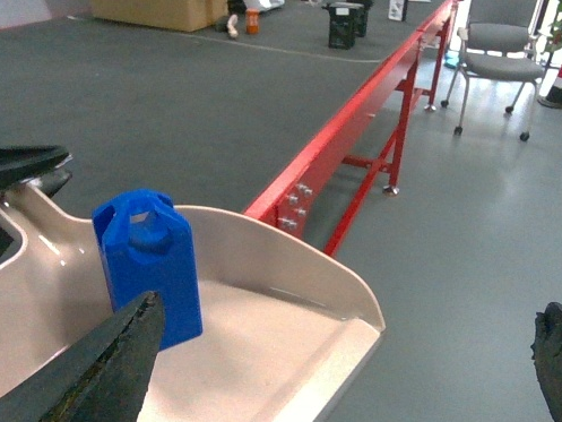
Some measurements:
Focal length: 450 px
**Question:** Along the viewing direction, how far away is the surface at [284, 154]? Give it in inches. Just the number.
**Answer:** 33.3

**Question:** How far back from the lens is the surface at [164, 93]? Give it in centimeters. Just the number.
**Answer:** 110.6

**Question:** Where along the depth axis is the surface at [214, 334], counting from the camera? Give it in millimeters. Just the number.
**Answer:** 288

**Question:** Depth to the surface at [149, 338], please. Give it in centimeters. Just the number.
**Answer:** 9.5

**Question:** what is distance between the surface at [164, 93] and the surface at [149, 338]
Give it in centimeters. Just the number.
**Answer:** 108.8

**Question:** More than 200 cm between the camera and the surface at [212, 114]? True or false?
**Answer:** False.

